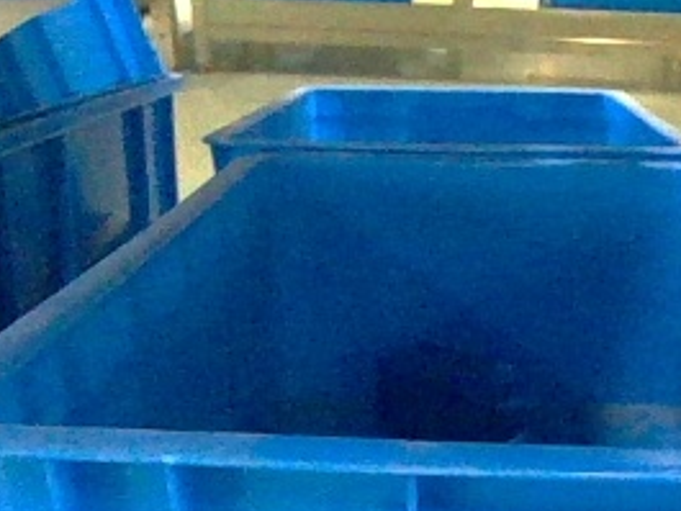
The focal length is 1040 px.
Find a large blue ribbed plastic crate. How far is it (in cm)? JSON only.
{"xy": [376, 111], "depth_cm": 102.0}
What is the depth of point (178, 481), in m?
0.222
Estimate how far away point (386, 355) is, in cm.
64.1
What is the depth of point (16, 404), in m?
0.267
